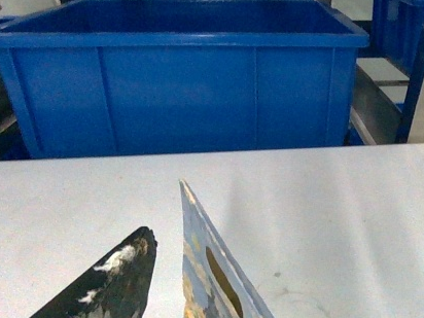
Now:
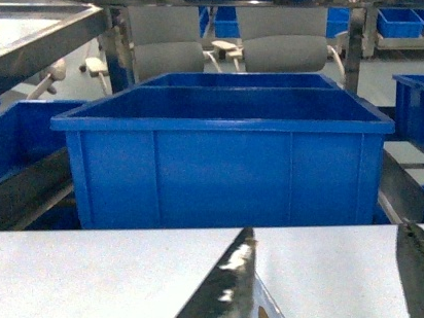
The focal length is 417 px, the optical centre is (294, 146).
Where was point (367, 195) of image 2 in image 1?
[339, 113]
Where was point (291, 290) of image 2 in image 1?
[256, 217]
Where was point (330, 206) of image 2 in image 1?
[299, 127]
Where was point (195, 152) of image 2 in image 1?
[147, 71]
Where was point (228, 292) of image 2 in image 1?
on the gripper
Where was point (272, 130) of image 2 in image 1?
[232, 44]
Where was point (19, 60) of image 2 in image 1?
out of view
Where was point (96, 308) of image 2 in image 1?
[45, 242]
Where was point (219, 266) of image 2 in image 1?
on the gripper
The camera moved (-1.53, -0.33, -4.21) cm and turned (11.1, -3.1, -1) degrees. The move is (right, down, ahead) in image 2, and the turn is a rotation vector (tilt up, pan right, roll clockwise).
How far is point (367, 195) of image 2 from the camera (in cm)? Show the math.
In image 1: (339, 113)
Lens distortion: small
Corrected for the turn = (339, 113) rotated by (-11.1, 3.1, 1) degrees = (362, 195)
Parallax in x = 362 - 367 = -5 px, too small to triangulate
Depth by eye ~ 61.1 cm
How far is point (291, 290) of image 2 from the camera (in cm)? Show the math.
In image 1: (256, 217)
Lens distortion: small
Corrected for the turn = (256, 217) rotated by (-11.1, 3.1, 1) degrees = (275, 303)
Parallax in x = 275 - 291 = -16 px
Pixels from centre = 275 - 294 = -19 px
Depth = (focal length * move right - pixels from centre * move ahead) / parallax = (417 * (-1.53) - (-19) * (-4.21)) / (-16) = (-638.01 - 79.99) / (-16) = -718 / (-16) = 44.9 cm
